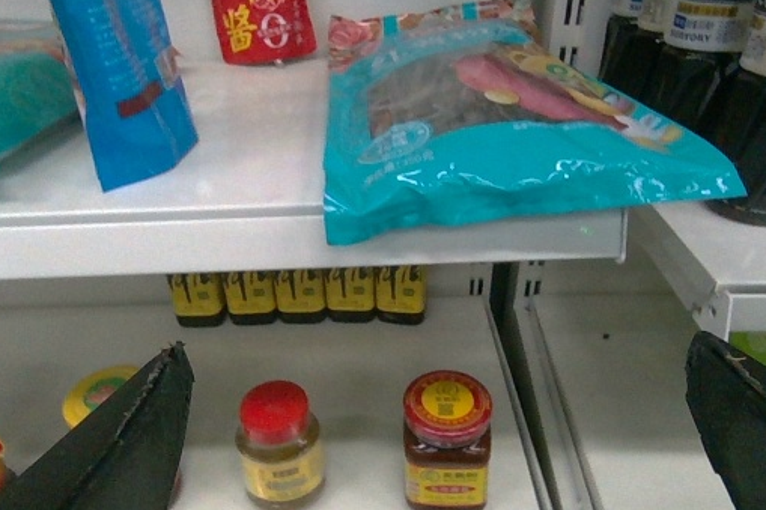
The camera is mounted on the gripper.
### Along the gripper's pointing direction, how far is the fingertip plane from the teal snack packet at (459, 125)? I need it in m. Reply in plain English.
To be level with the teal snack packet at (459, 125), the gripper must still advance 0.234 m.

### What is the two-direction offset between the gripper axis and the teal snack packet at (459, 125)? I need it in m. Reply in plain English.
In the tool frame, pointing the fingers straight at the teal snack packet at (459, 125) calls for a shift of 0.035 m right and 0.042 m down.

